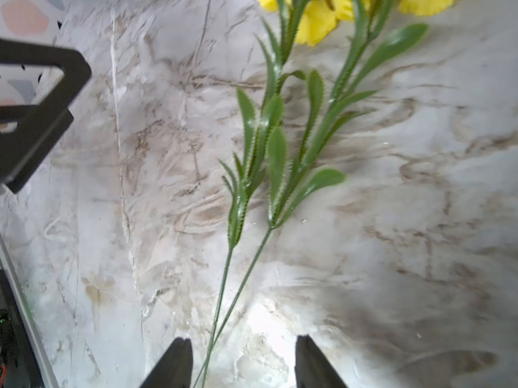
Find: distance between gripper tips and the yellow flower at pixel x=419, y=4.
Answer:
18.8 cm
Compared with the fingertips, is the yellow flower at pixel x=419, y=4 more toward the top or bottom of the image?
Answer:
top
